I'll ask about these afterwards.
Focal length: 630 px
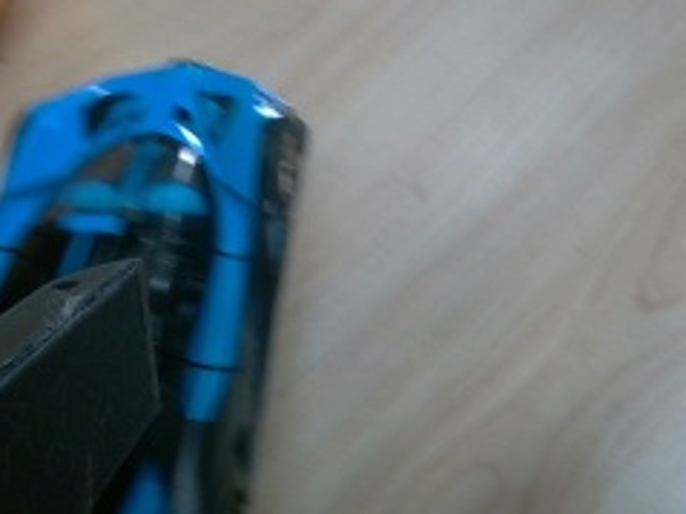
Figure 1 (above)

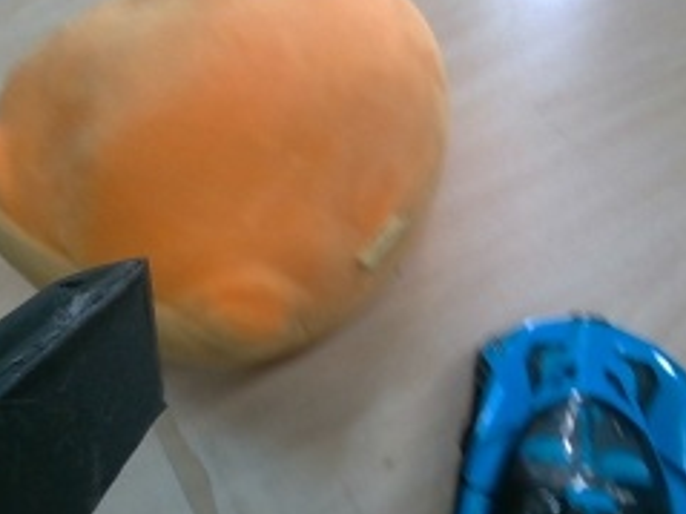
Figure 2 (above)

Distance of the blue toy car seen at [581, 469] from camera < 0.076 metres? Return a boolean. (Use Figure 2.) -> False
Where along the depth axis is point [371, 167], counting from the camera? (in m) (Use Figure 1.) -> 0.176 metres
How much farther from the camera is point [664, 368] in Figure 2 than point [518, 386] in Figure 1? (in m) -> 0.024 metres
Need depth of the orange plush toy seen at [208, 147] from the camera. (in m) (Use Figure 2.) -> 0.162 metres
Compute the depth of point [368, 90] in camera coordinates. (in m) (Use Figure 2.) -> 0.177 metres
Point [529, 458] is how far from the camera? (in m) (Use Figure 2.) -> 0.156 metres
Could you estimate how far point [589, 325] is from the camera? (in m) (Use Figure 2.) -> 0.182 metres
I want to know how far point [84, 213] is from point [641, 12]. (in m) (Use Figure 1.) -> 0.173 metres
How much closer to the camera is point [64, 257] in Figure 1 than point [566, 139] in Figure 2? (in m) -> 0.124 metres
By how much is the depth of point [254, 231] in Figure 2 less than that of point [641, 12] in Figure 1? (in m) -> 0.025 metres
